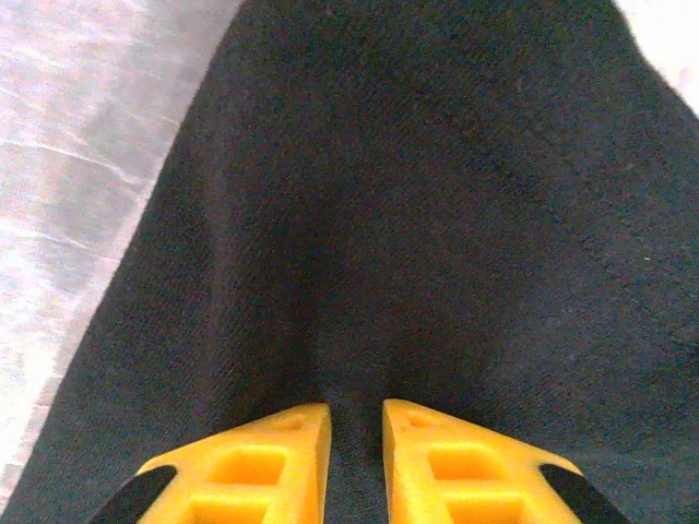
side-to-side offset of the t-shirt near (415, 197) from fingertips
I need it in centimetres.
Right 1.0 centimetres.
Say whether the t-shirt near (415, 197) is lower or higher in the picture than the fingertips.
Higher.
